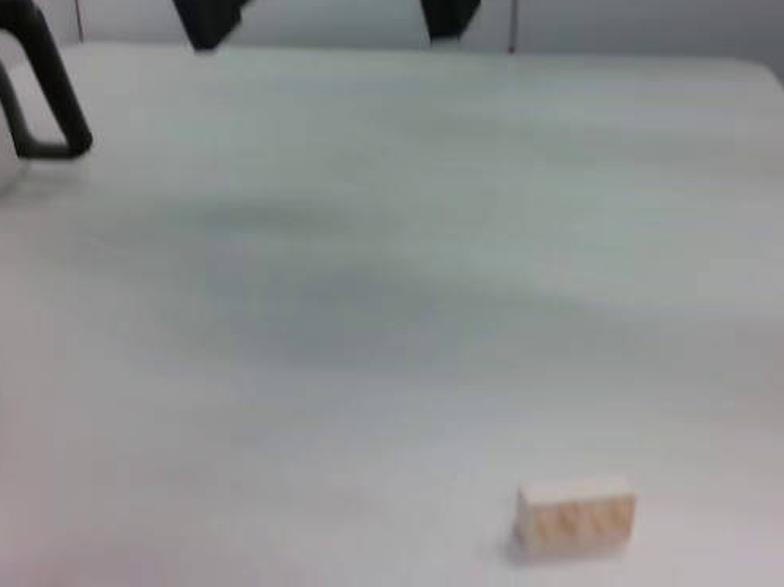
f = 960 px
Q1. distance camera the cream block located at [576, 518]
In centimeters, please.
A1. 27 cm

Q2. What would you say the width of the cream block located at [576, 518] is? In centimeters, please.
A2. 2 cm

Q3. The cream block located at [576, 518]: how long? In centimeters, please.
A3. 3 cm

